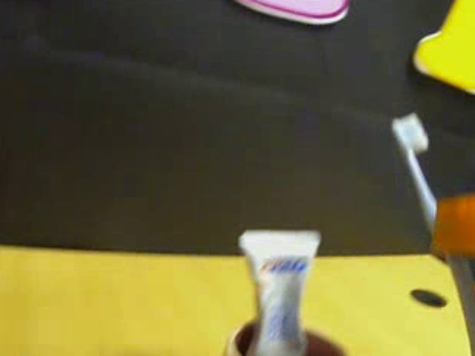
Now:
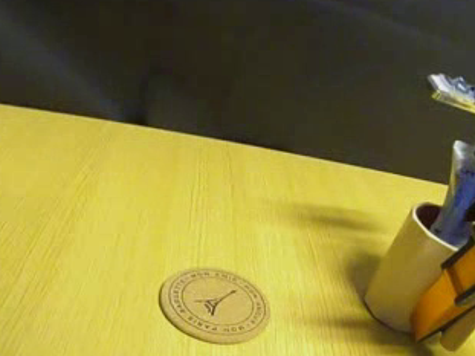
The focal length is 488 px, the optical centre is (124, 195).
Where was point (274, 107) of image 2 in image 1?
[60, 198]
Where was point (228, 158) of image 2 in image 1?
[13, 267]
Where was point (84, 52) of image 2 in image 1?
out of view
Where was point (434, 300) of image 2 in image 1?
out of view
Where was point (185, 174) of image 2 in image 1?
out of view
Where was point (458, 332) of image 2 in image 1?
out of view
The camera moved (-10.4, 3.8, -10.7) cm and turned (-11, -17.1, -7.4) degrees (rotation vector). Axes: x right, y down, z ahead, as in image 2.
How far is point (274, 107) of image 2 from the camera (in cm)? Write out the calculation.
In image 1: (60, 198)
Lens distortion: too large to triangulate
Estimated depth ≈ 61.1 cm
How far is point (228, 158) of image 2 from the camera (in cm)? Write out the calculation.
In image 1: (13, 267)
Lens distortion: too large to triangulate
Estimated depth ≈ 63.1 cm
